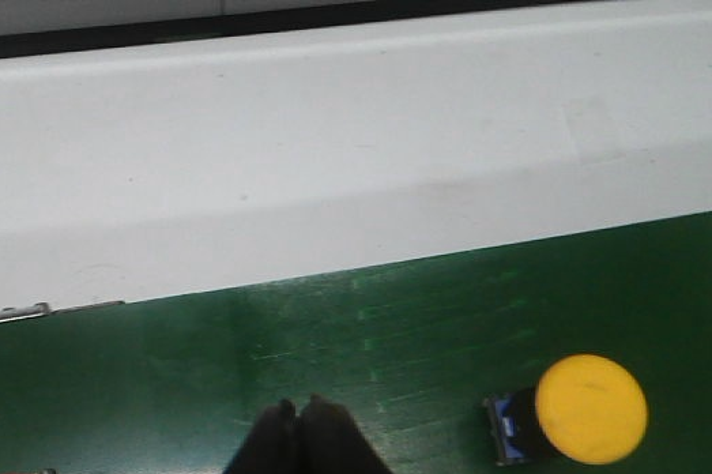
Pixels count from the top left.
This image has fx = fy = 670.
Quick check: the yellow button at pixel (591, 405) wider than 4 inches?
Nope
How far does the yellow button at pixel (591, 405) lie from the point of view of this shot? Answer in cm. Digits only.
24.2
